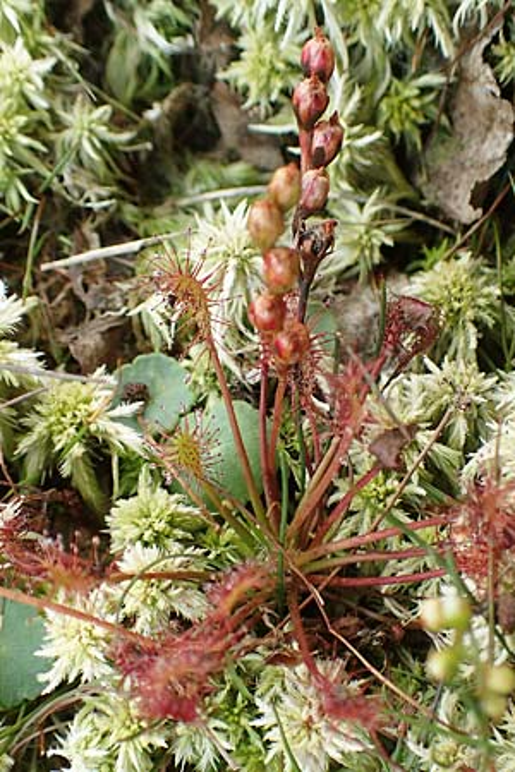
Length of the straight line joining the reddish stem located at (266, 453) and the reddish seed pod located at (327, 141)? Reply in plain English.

About 3.8 cm, straight-line.

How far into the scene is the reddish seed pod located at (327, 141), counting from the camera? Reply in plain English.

Maybe 16.7 cm.

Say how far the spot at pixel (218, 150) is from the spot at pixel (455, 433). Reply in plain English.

6.5 cm or so.

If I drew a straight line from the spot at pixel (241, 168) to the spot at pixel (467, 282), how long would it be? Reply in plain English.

Around 4.2 cm.

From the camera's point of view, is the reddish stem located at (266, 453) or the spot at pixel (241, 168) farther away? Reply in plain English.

It would be the spot at pixel (241, 168).

